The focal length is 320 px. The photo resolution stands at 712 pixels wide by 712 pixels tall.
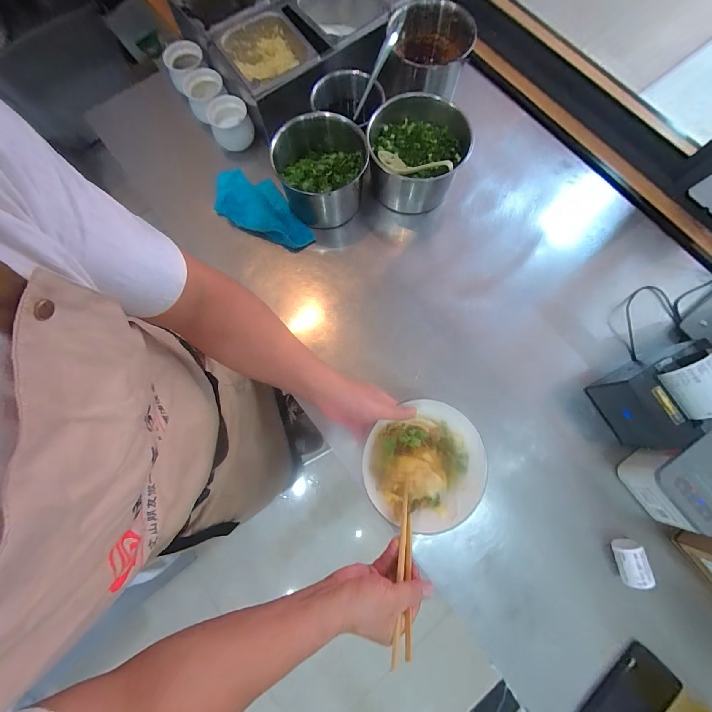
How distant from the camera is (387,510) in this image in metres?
0.479

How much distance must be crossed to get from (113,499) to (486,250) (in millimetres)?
711

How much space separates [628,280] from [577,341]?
187 mm

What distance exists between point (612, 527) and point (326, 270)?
697 mm

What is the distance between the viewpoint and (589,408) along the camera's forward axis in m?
0.599

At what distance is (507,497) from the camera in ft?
1.935

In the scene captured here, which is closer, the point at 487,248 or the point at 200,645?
the point at 200,645

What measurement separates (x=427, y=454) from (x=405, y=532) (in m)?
0.113

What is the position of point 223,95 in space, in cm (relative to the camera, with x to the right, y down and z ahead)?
(-28.2, -55.2, 68.1)

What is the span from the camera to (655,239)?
0.697 m

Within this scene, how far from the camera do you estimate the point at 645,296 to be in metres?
0.642

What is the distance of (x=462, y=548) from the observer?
56.1 cm

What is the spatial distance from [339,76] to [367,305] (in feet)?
1.540

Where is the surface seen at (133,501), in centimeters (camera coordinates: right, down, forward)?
(-18.0, 11.7, 25.9)

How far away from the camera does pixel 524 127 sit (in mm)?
724

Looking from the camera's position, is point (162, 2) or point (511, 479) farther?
point (162, 2)

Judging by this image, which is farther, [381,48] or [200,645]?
[381,48]

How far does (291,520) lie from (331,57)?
4.932 feet

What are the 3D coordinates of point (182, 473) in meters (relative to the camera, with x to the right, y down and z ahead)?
(-0.201, 0.136, 0.373)

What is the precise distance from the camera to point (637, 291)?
0.649 meters

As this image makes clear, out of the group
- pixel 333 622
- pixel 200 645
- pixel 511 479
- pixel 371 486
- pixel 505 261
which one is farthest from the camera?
pixel 505 261

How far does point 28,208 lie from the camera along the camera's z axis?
0.185m

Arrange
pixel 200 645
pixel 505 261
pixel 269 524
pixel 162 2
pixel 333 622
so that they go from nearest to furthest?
pixel 200 645 → pixel 333 622 → pixel 505 261 → pixel 162 2 → pixel 269 524
